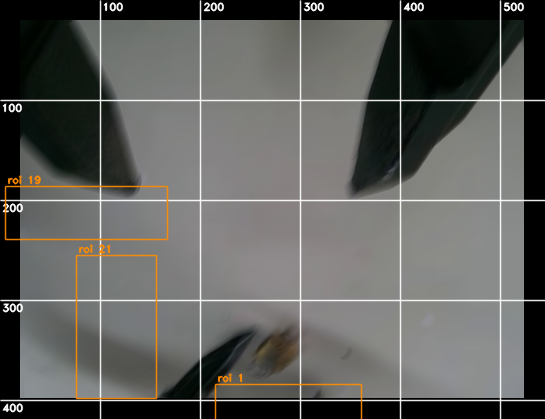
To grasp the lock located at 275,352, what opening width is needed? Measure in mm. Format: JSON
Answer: {"value_mm": 23}
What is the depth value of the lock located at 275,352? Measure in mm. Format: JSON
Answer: {"value_mm": 209}
